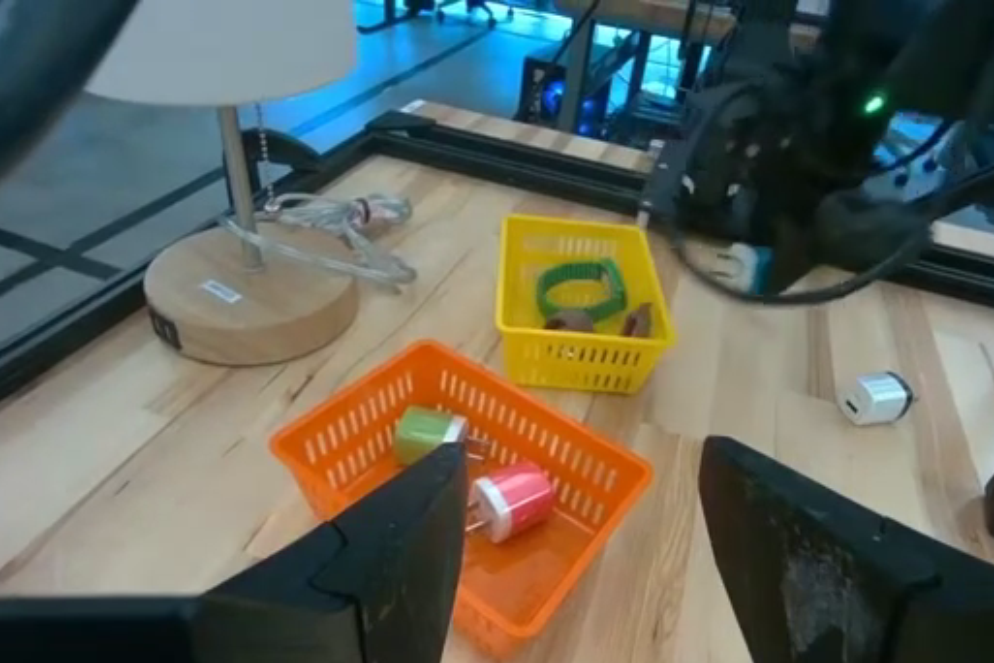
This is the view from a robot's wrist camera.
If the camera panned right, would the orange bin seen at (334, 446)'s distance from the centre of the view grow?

Yes.

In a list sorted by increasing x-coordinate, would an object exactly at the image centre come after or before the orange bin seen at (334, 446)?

After.

